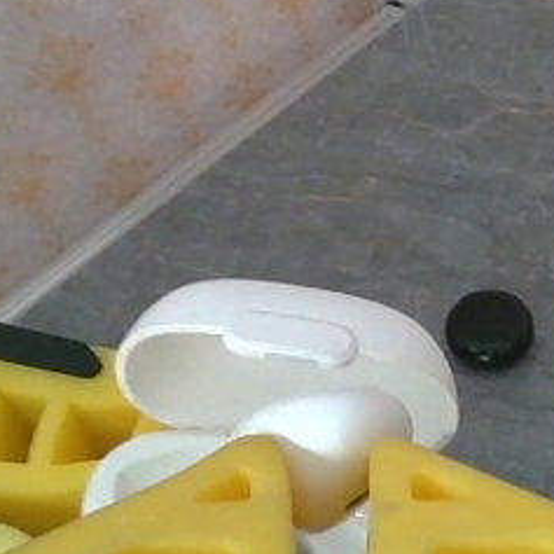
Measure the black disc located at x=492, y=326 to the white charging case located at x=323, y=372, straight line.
Approximately 40.7 centimetres.
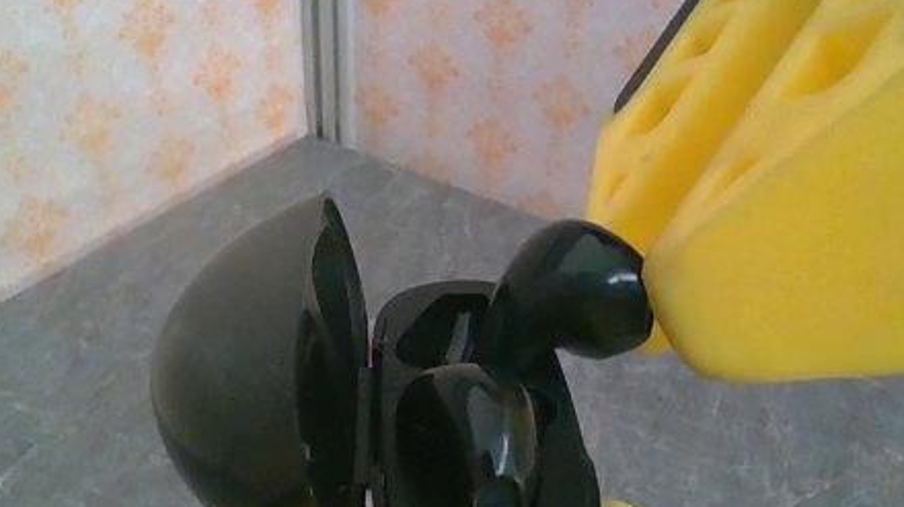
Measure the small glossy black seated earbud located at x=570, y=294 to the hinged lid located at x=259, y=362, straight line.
Approximately 3.3 centimetres.
